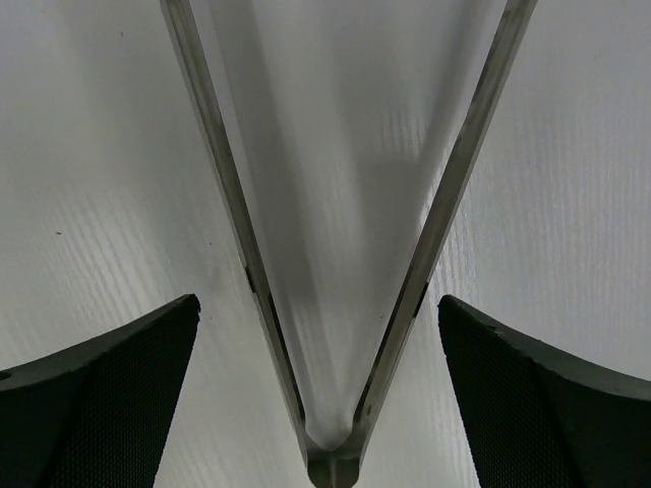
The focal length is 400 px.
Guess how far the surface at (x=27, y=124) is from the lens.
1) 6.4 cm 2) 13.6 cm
2
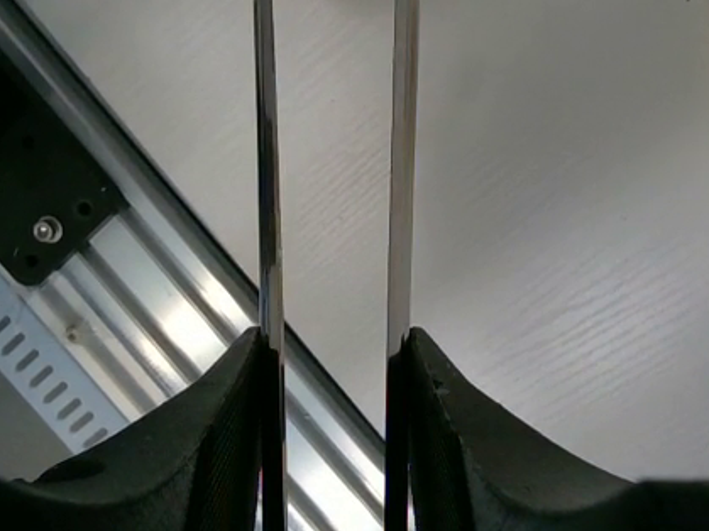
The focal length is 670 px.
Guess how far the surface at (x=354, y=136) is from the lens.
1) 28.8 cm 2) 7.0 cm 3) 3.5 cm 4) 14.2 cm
1
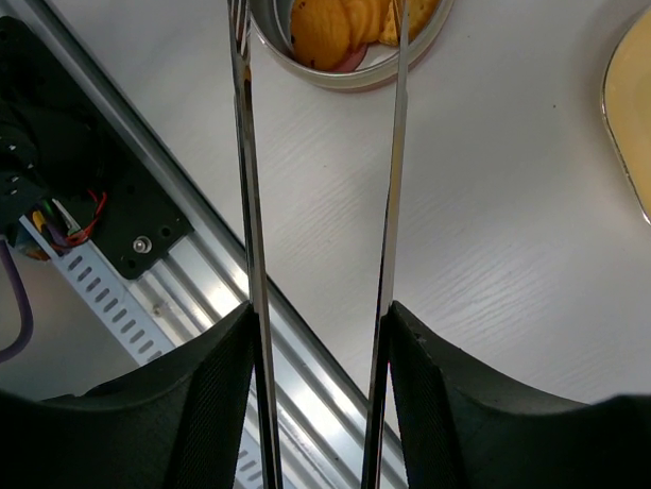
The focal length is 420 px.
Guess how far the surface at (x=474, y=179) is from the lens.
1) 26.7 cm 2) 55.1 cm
1
